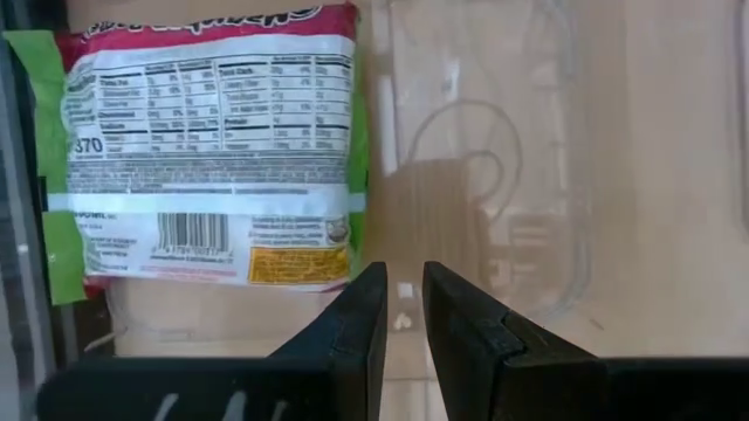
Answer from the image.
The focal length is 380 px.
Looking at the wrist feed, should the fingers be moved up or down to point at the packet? Up
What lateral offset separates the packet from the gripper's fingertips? Left by 7.3 centimeters
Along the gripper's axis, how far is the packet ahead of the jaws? 3.9 centimeters
